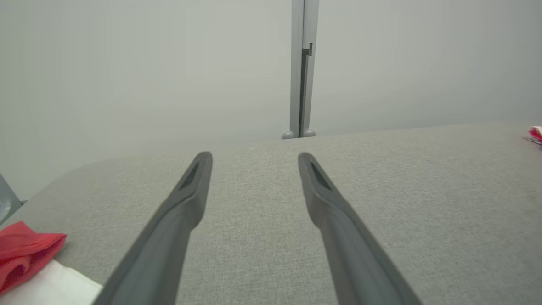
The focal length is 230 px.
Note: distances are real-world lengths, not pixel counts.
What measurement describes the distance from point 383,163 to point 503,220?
139mm

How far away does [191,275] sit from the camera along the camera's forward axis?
20.0 centimetres

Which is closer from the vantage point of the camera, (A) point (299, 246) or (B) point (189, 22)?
(A) point (299, 246)

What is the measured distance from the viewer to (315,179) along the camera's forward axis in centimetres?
9.0

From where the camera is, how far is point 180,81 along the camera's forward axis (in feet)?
1.951

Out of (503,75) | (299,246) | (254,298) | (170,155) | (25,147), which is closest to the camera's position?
(254,298)

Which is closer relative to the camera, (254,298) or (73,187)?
(254,298)

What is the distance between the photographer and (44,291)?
186 mm

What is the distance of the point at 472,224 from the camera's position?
234 mm

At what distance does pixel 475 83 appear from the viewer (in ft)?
2.322

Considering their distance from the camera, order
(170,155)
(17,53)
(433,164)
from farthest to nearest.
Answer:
1. (17,53)
2. (170,155)
3. (433,164)

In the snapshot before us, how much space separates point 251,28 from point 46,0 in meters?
0.479

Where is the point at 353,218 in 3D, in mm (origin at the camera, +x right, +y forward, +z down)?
(26, 73, 21)

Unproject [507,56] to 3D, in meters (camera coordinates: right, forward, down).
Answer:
(0.737, 0.671, -0.298)

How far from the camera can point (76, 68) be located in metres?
0.537

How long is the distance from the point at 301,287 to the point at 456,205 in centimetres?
20.2

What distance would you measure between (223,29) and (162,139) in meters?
0.368

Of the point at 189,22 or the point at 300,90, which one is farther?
the point at 300,90

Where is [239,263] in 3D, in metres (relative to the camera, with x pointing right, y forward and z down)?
(-0.029, 0.208, 0.102)

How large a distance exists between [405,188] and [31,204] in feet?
1.727

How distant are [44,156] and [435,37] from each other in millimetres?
1215

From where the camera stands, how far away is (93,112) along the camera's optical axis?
0.602 meters

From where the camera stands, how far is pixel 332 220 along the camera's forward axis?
0.242 feet
